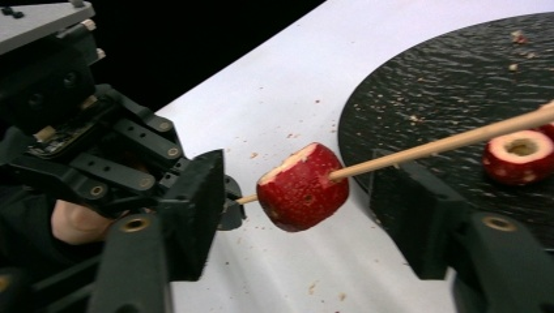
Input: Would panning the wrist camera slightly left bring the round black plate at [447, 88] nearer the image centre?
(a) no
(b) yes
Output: a
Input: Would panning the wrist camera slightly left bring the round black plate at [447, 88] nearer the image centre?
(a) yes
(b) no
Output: b
